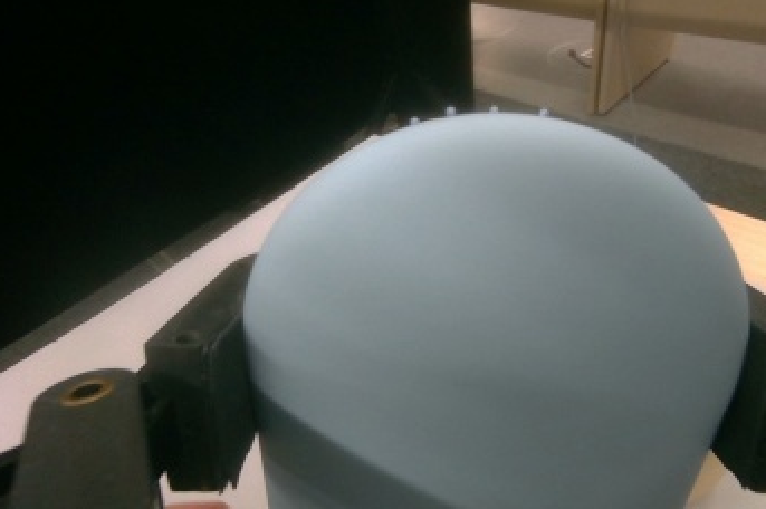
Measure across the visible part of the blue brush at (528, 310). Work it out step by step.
Actual span: about 7.6 cm
Endpoints: (244, 310), (749, 310)
Apparent span = 749 - 244 = 505 px
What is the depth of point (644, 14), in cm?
155.1
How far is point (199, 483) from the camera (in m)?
0.072
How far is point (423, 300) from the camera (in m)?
0.066
